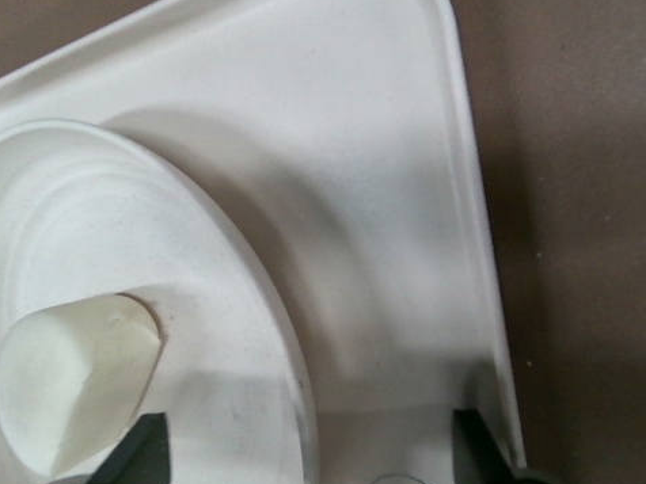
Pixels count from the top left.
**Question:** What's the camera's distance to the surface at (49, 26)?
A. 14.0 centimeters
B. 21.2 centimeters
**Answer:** B

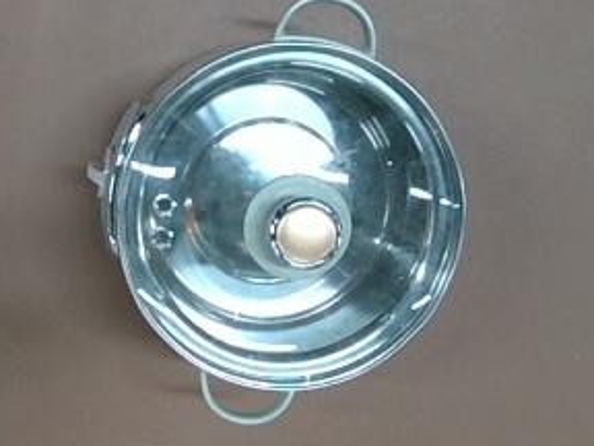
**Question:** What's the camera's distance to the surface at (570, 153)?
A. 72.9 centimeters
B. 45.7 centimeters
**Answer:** A

